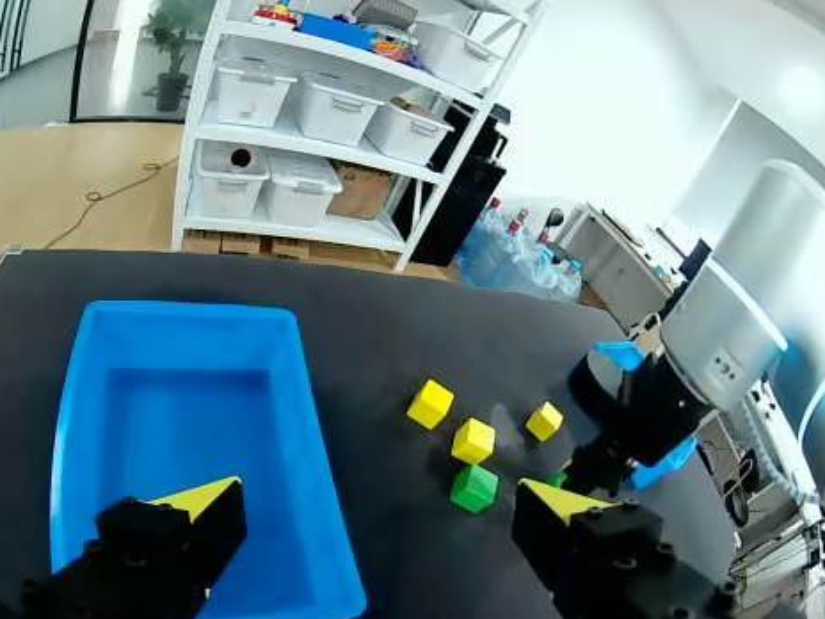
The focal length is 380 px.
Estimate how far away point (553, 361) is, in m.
0.550
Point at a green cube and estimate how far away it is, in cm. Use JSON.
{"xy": [473, 491], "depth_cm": 30.0}
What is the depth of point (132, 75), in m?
1.816
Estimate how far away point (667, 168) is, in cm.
227.0
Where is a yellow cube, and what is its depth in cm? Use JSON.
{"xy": [473, 445], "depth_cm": 33.5}
